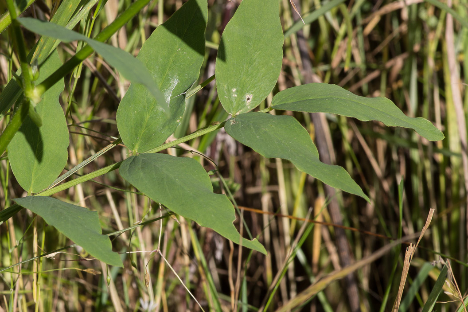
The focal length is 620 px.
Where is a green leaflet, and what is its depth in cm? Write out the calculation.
Location: (351, 107)
Opposite edges: (278, 93), (443, 135)
Span in the image = √((443 − 278)² + (135 − 93)²) = 170 px
Physical span ≈ 5.0 cm
Depth = focal length × physical span / span in the image = 620 × 5.0 / 170 = 18.2 cm
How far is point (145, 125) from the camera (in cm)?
18.8
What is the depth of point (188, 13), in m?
0.185
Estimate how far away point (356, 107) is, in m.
0.181
